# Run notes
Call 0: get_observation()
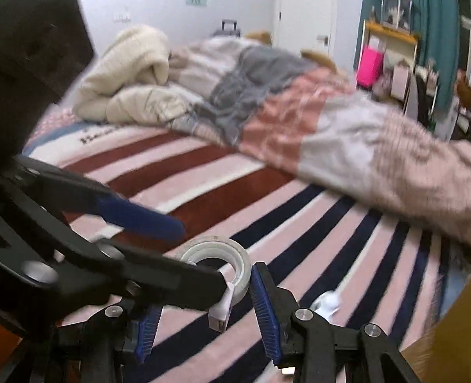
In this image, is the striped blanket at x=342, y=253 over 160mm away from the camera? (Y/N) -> Y
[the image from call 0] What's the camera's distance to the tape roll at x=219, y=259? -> ~130mm
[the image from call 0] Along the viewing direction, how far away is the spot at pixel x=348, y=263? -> ~338mm
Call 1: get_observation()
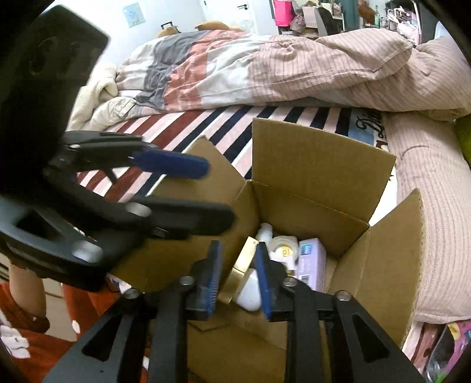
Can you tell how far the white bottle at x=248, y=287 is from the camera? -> ~200mm
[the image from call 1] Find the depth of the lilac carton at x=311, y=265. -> ~184mm
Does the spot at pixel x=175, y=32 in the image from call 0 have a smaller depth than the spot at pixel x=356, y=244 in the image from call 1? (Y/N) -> N
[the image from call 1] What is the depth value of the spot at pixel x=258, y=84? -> ~387mm
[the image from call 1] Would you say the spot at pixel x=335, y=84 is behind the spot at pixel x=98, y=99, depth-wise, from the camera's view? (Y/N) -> N
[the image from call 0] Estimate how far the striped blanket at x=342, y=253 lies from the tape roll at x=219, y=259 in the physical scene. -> ~296mm
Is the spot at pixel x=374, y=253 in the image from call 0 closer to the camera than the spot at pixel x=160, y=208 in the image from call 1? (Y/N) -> N
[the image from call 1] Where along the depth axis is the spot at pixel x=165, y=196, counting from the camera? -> ~135mm
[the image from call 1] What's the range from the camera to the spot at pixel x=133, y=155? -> ~113mm
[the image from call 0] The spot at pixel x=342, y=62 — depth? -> ~2455mm
